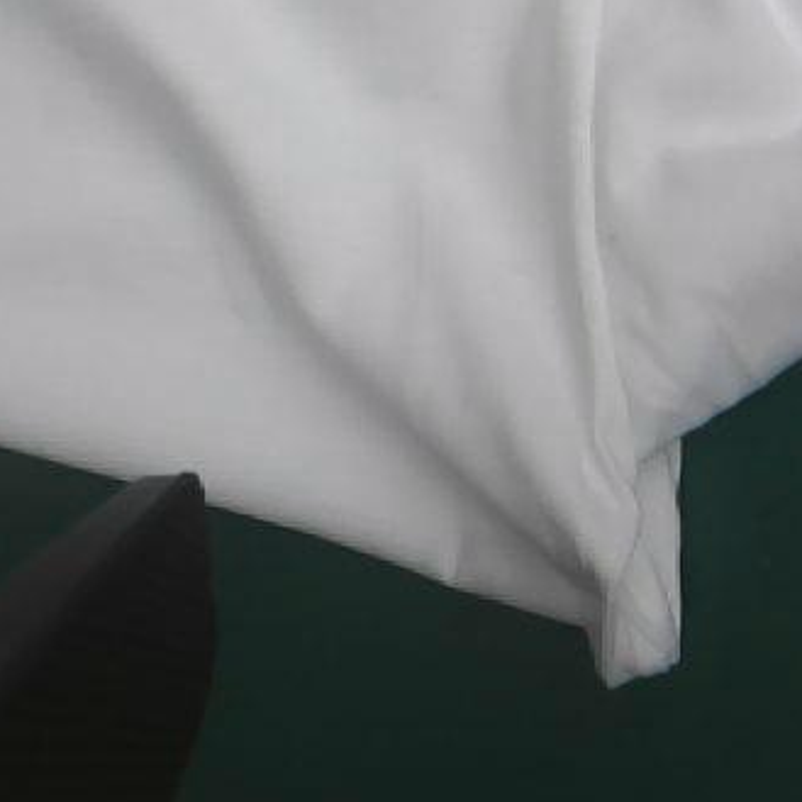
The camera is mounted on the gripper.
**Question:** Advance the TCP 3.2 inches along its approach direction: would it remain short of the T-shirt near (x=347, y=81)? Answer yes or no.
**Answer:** yes

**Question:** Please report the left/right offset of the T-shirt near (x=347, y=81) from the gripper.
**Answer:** left: 1.6 inches

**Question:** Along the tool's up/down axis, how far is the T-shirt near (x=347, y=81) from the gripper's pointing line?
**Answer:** up: 0.4 inches

